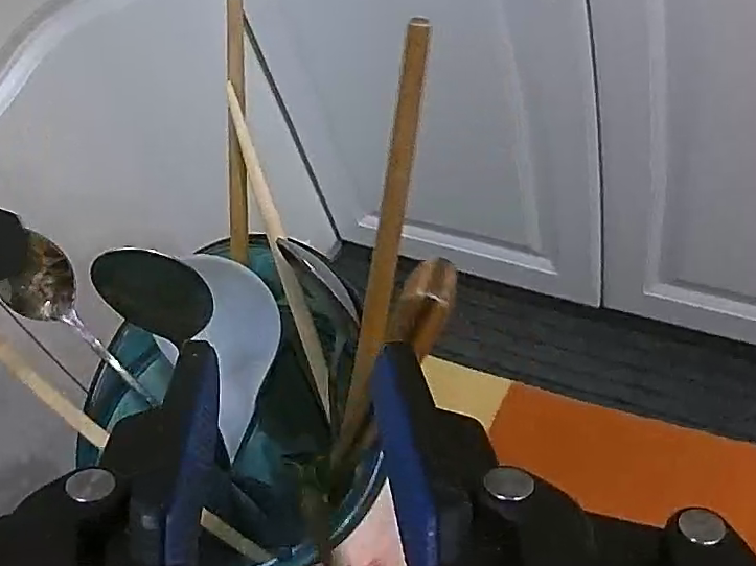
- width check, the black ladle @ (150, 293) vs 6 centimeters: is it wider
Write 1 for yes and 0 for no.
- 0
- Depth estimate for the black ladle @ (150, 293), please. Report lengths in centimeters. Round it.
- approx. 21 centimeters
